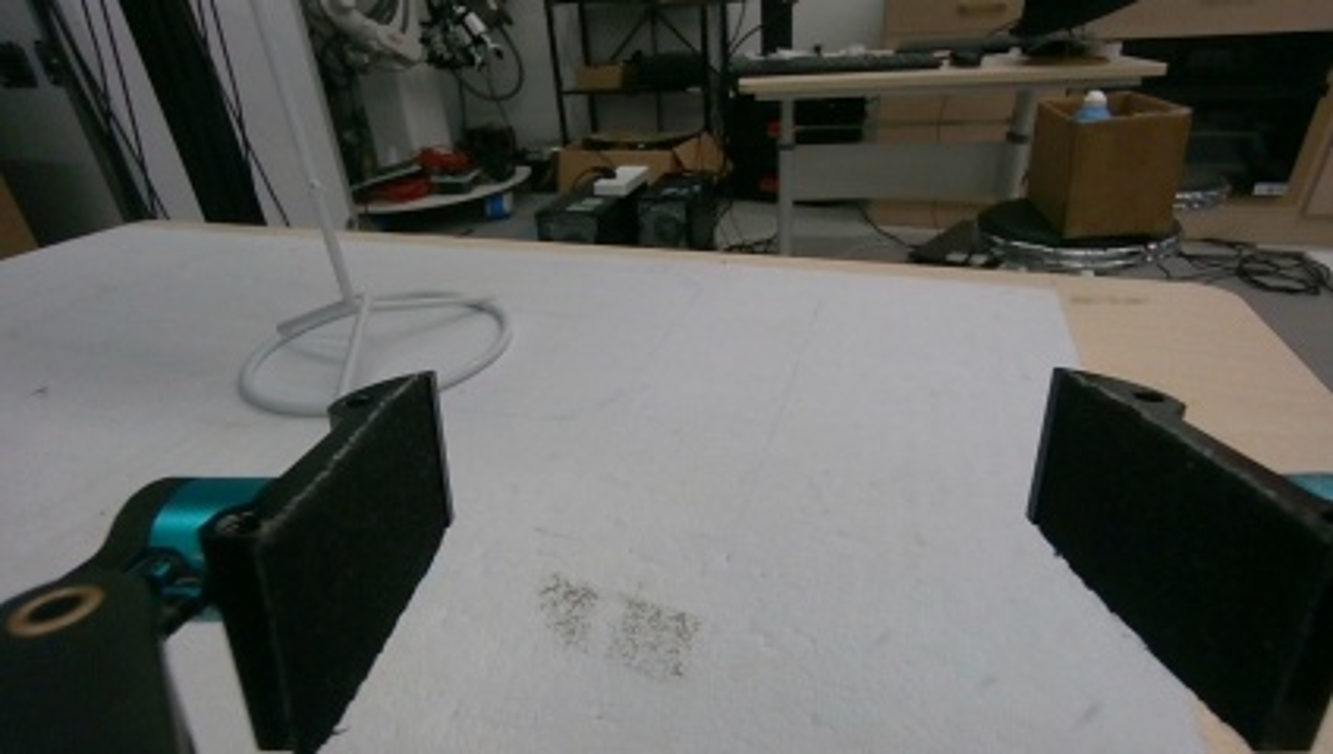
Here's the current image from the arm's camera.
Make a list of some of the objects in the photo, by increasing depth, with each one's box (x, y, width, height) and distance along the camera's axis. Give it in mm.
- wooden desk: [0, 223, 1333, 531]; 244 mm
- cardboard box: [1028, 91, 164, 148]; 1025 mm
- white bottle: [1072, 88, 38, 35]; 1081 mm
- black keyboard: [729, 50, 214, 29]; 1498 mm
- wooden desk: [739, 57, 427, 197]; 1880 mm
- cardboard box: [556, 132, 170, 60]; 2703 mm
- cardboard box: [575, 63, 57, 28]; 3017 mm

